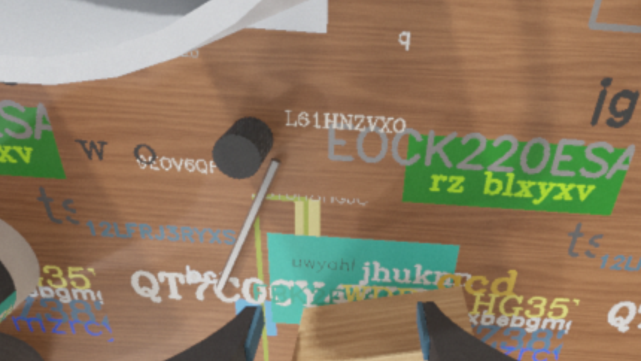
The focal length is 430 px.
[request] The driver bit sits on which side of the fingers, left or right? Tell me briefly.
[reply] Left.
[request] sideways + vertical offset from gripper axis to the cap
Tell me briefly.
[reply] 3.3 cm left and 6.5 cm up, then it's aligned.
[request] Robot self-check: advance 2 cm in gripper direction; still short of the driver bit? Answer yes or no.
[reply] yes
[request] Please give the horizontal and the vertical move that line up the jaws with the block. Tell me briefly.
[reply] 1.2 cm right and 2.2 cm down, roughly.
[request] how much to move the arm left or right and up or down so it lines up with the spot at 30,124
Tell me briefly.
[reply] 12.5 cm left and 6.8 cm up in the gripper frame.
